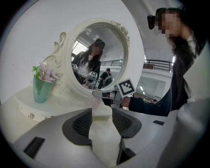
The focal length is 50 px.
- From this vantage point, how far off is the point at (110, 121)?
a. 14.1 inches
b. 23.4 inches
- a
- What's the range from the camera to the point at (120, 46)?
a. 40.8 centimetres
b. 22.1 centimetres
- a
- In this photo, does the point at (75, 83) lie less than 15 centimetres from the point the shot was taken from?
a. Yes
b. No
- b
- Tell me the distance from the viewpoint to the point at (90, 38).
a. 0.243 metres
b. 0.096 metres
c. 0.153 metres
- a
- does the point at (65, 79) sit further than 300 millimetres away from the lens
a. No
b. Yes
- a
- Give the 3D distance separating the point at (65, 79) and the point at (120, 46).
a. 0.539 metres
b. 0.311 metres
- a
